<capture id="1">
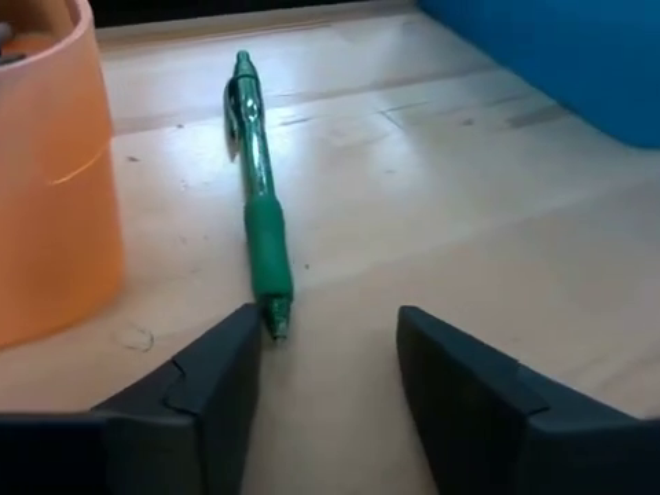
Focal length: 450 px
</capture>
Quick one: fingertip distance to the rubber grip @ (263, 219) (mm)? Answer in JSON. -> {"estimate_mm": 36}
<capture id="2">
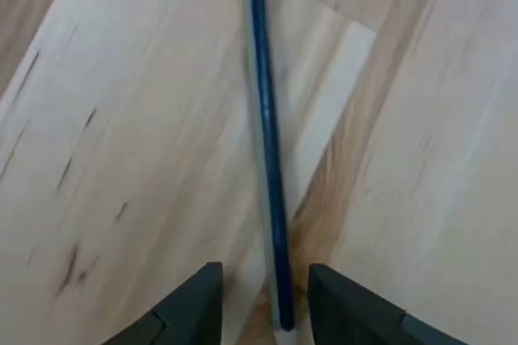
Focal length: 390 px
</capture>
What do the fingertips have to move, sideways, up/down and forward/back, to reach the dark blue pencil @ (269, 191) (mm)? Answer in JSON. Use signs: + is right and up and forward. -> {"right_mm": -1, "up_mm": 25, "forward_mm": 6}
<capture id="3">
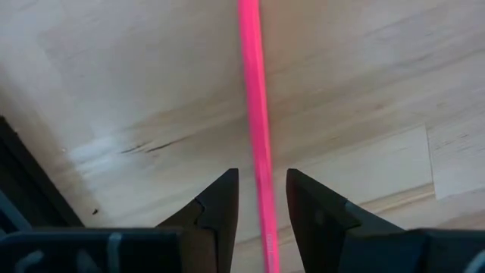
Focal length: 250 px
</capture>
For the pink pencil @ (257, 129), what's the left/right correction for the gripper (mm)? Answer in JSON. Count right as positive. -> {"right_mm": -4}
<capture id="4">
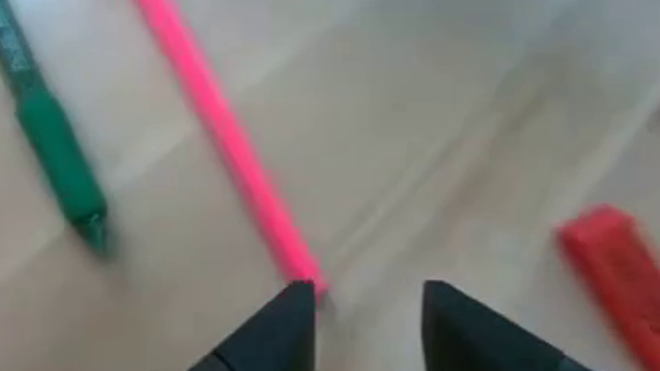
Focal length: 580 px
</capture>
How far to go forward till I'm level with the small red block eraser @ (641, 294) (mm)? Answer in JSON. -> {"estimate_mm": 45}
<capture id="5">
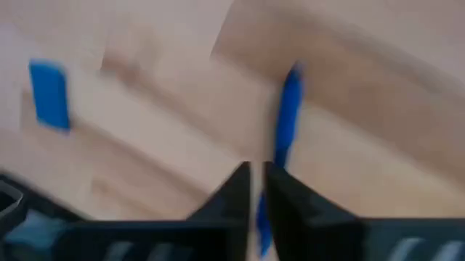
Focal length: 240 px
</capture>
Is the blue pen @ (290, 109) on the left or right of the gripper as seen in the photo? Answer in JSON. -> {"estimate": "right"}
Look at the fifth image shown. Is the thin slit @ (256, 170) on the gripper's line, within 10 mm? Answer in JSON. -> {"estimate": false}
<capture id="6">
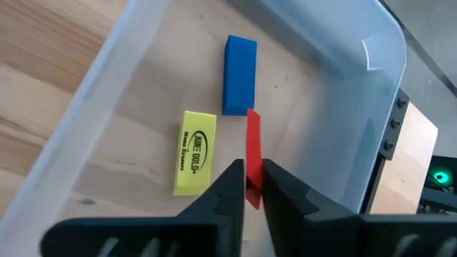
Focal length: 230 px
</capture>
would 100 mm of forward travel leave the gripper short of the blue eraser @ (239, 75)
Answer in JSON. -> {"estimate": false}
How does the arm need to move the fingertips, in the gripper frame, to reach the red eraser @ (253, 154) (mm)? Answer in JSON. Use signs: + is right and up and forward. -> {"right_mm": -2, "up_mm": 12, "forward_mm": -9}
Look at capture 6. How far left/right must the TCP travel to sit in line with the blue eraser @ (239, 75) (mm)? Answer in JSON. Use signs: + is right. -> {"right_mm": -6}
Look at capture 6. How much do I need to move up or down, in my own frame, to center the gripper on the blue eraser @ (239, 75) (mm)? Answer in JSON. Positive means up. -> {"up_mm": 36}
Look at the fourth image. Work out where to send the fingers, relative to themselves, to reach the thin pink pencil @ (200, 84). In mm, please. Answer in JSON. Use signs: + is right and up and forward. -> {"right_mm": -46, "up_mm": 33, "forward_mm": 69}
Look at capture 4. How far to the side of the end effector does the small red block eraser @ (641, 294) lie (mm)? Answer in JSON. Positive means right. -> {"right_mm": 77}
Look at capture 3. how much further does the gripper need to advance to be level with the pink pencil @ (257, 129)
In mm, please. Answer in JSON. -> {"estimate_mm": 7}
